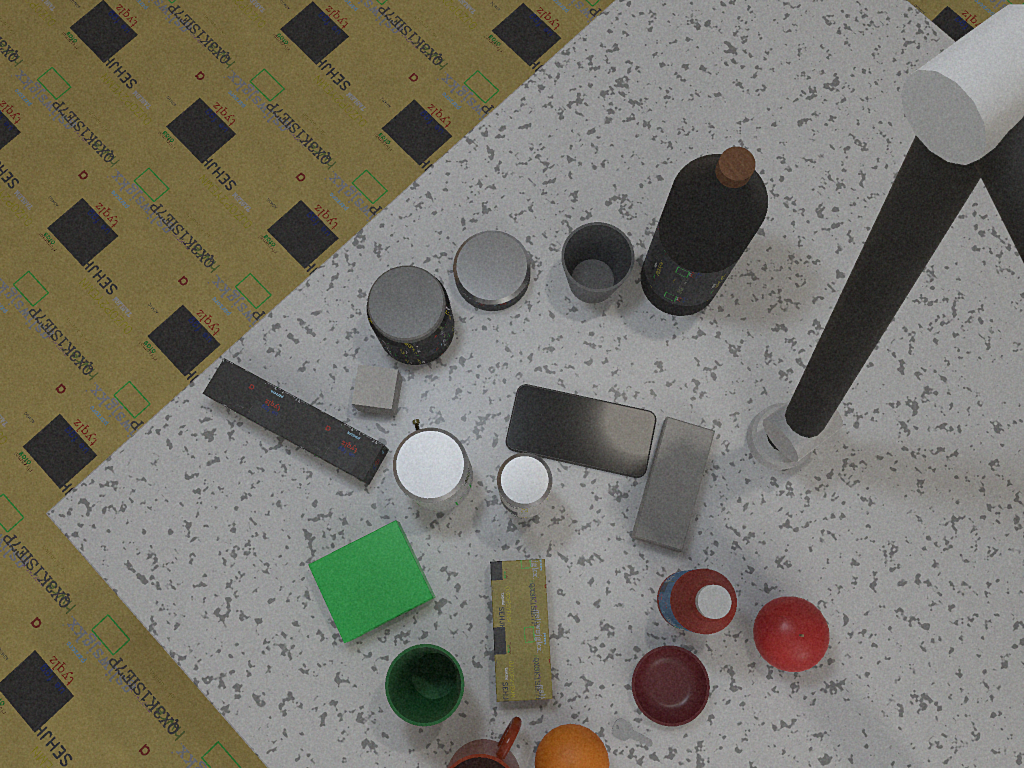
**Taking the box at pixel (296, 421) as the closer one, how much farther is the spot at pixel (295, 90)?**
About 88.4 centimetres.

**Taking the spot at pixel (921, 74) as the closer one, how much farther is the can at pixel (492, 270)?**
About 63.1 centimetres.

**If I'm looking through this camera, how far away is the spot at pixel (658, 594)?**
About 105.9 centimetres.

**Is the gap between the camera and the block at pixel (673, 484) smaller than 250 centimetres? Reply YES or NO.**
YES.

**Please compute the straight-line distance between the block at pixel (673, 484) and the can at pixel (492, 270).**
About 30.1 centimetres.

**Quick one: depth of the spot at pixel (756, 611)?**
About 106.4 centimetres.

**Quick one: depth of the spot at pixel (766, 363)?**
About 111.7 centimetres.

